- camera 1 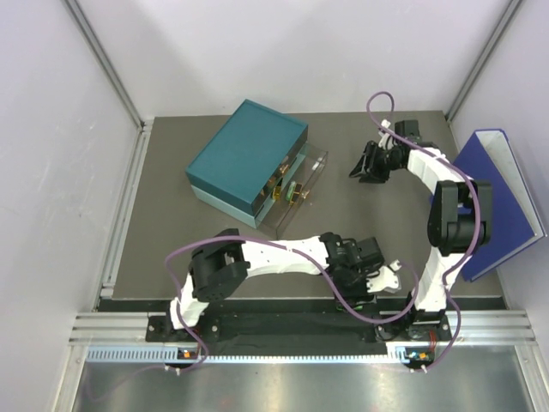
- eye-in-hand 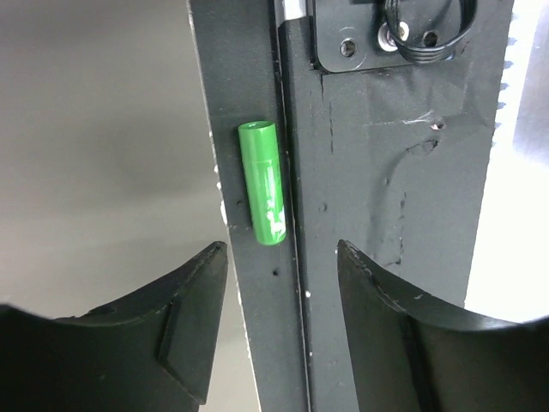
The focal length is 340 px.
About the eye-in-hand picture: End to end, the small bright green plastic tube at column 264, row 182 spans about 6.9 cm.
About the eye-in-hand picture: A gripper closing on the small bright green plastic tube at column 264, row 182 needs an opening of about 1.8 cm.
